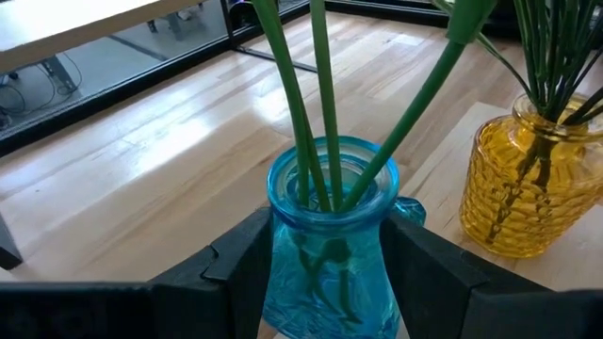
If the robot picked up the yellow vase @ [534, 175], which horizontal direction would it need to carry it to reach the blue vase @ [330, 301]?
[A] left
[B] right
A
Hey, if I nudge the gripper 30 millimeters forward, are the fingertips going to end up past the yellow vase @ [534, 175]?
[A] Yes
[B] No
B
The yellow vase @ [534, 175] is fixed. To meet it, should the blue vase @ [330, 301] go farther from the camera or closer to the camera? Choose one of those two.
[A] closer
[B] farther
B
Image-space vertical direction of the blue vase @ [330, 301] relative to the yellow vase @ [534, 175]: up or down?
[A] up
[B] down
B
